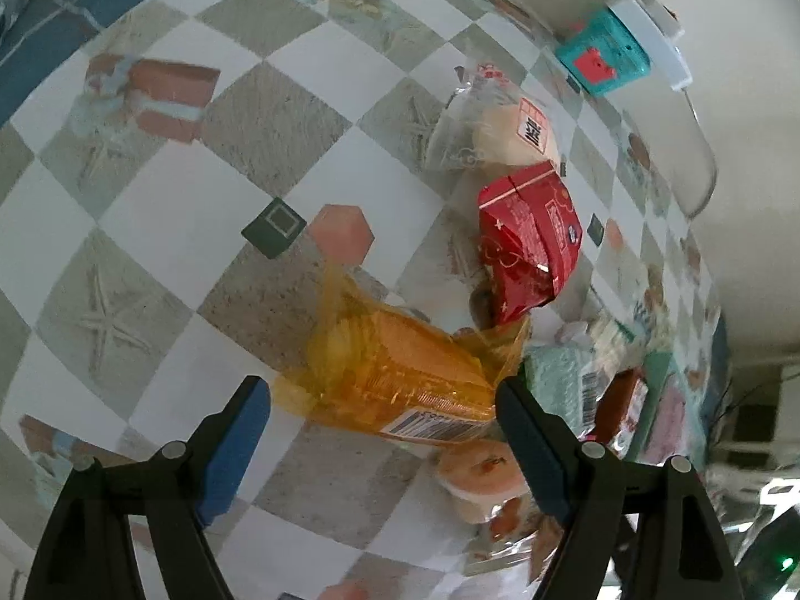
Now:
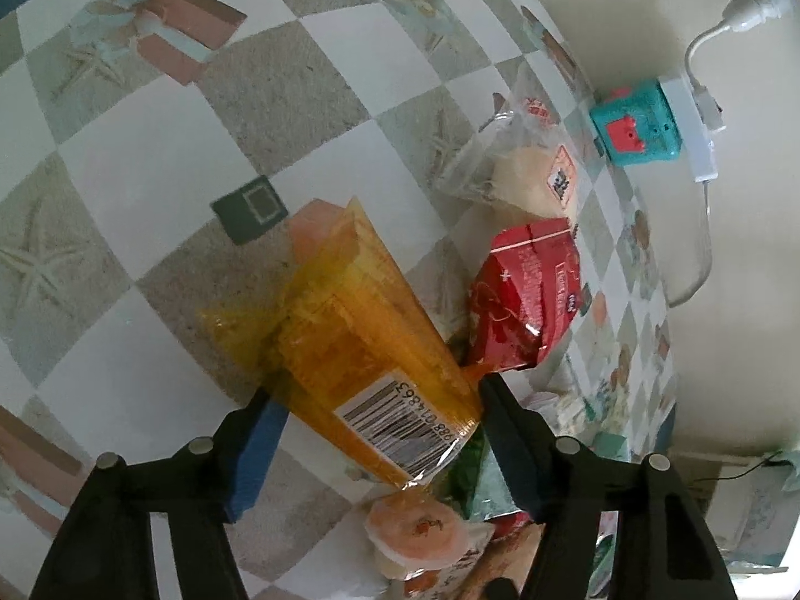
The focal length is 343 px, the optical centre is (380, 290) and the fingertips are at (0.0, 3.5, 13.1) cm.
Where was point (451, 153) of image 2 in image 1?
[429, 134]
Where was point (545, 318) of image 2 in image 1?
[549, 252]
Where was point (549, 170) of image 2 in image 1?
[517, 122]
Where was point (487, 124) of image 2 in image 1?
[452, 99]
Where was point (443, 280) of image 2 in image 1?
[453, 244]
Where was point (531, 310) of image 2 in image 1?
[533, 249]
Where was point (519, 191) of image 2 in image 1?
[495, 148]
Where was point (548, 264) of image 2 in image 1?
[537, 205]
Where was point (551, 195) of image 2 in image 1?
[526, 144]
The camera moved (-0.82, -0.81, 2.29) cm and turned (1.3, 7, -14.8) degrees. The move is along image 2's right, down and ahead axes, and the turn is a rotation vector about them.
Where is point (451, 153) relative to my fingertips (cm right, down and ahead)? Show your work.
Match in image 1: (429, 134)
Lens distortion: too large to triangulate
Estimated depth: about 16.8 cm
Right of the camera: about 3.7 cm
Down from the camera: about -7.2 cm
Offset = (right, down, depth) - fingertips = (3.7, -7.2, 16.8) - (0.0, 3.5, 13.1) = (3.7, -10.7, 3.7) cm
Between the fingers? no
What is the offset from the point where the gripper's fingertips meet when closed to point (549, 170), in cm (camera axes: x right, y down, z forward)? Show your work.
Match in image 1: (517, 122)
Lens distortion: too large to triangulate
Estimated depth: about 14.2 cm
Right of the camera: about 8.1 cm
Down from the camera: about -5.7 cm
Offset = (right, down, depth) - fingertips = (8.1, -5.7, 14.2) - (0.0, 3.5, 13.1) = (8.1, -9.2, 1.1) cm
Between the fingers? no
